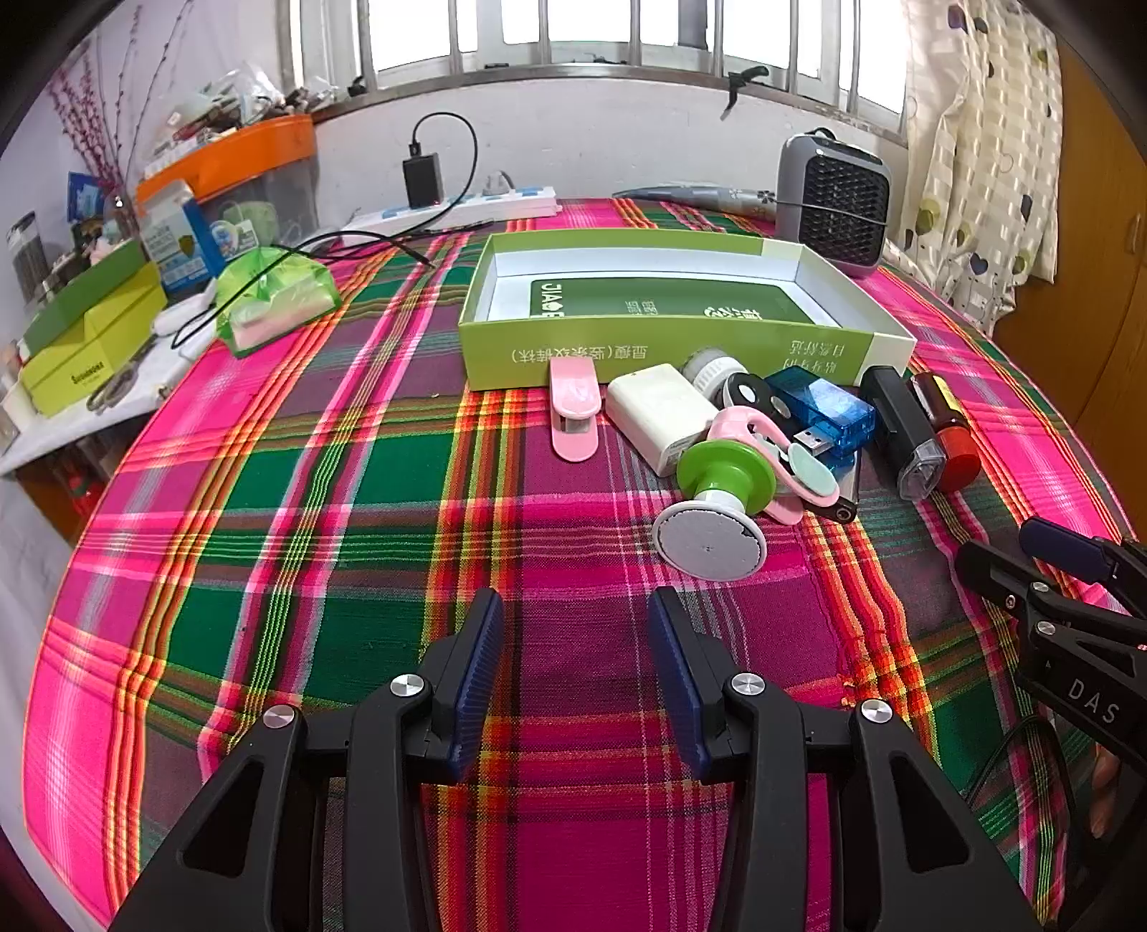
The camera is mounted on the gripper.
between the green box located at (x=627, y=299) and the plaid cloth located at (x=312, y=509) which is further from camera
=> The green box
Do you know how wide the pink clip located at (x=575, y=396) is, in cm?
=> About 1.7 centimetres
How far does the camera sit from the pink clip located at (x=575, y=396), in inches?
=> About 6.2 inches
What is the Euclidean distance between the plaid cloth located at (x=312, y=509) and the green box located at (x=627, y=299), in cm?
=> About 21.4 centimetres
